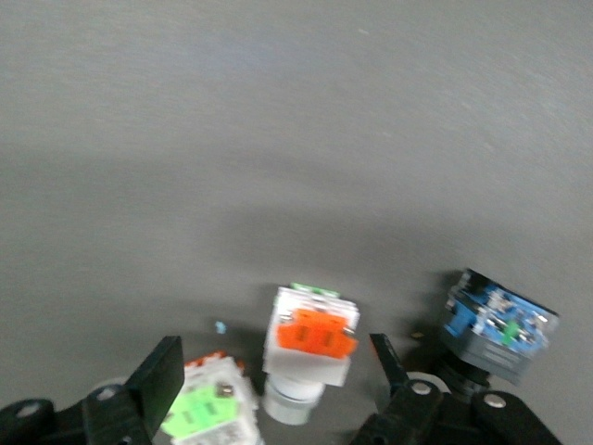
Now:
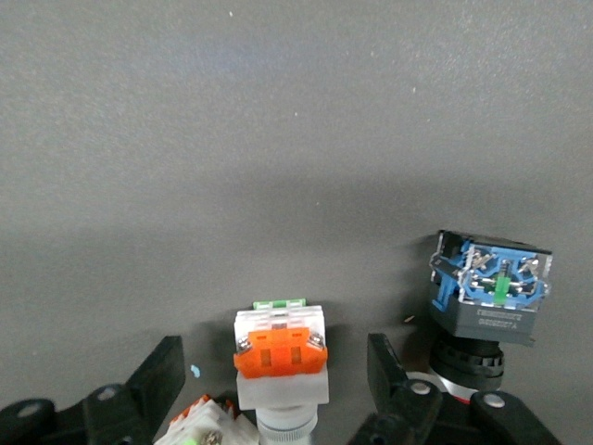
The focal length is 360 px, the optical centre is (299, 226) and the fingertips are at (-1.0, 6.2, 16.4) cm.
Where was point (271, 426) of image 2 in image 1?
[281, 392]
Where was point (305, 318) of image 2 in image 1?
[342, 310]
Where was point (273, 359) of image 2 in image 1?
[308, 336]
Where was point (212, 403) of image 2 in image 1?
[230, 360]
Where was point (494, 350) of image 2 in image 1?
[483, 380]
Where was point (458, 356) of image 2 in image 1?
[455, 376]
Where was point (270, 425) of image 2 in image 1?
[281, 390]
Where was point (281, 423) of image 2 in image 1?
[291, 391]
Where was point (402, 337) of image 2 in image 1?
[407, 348]
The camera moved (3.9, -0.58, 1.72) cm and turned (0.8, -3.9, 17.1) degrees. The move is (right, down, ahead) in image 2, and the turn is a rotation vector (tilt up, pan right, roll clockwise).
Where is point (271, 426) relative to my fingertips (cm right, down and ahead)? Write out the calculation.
Same point in image 1: (281, 392)
Lens distortion: small
With the camera's turn undone = (281, 392) rotated by (-0.8, 3.9, -17.1) degrees = (356, 393)
Disparity in x = 356 - 271 = 85 px
Pixels from centre = 356 - 299 = 57 px
Depth = (focal length * move right - pixels from centre * move ahead) / disparity = (360 * 3.9 - 57 * 1.72) / 85 = (1404 - 98.04) / 85 = 1305.96 / 85 = 15.4 cm
Right of the camera = (x - centre x) * depth / focal length = (271 - 299) * 15.4 / 360 = -1.2 cm
Down from the camera = (y - centre y) * depth / focal length = (426 - 226) * 15.4 / 360 = 8.6 cm
From the fingertips = (right, down, depth) - fingertips = (-1.2, 8.6, 15.4) - (-1.0, 6.2, 16.4) = (-0.2, 2.4, -1.0) cm
Between the fingers? no
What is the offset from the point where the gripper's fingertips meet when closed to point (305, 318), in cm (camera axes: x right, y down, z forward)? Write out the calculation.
Same point in image 1: (342, 310)
Lens distortion: small
With the camera's turn undone = (342, 310) rotated by (-0.8, 3.9, -17.1) degrees = (391, 296)
Disparity in x = 391 - 305 = 86 px
Pixels from centre = 391 - 299 = 92 px
Depth = (focal length * move right - pixels from centre * move ahead) / disparity = (360 * 3.9 - 92 * 1.72) / 86 = (1404 - 158.24) / 86 = 1245.76 / 86 = 14.5 cm
Right of the camera = (x - centre x) * depth / focal length = (305 - 299) * 14.5 / 360 = 0.2 cm
Down from the camera = (y - centre y) * depth / focal length = (318 - 226) * 14.5 / 360 = 3.7 cm
From the fingertips = (right, down, depth) - fingertips = (0.2, 3.7, 14.5) - (-1.0, 6.2, 16.4) = (1.2, -2.5, -1.9) cm
Between the fingers? no
